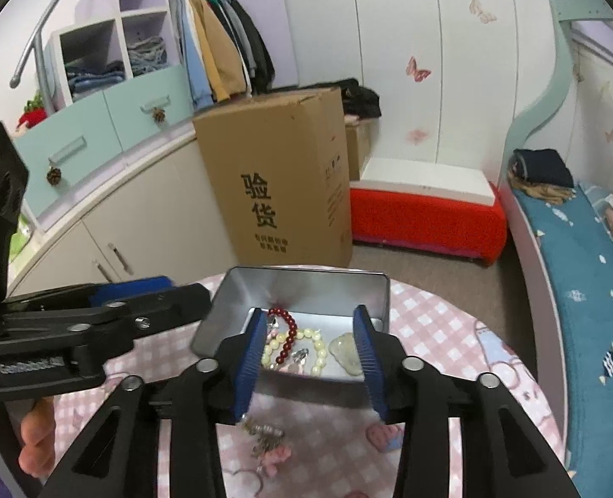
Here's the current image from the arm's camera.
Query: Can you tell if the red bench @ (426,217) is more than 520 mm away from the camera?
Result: Yes.
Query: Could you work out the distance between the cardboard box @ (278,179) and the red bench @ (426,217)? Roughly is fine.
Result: 692 mm.
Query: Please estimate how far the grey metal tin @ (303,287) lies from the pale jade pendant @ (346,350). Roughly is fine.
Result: 70 mm.
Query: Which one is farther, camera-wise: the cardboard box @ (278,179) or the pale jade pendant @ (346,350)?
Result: The cardboard box.
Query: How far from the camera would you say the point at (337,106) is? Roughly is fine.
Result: 827 mm.
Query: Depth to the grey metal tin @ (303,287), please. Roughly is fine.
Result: 237 mm.
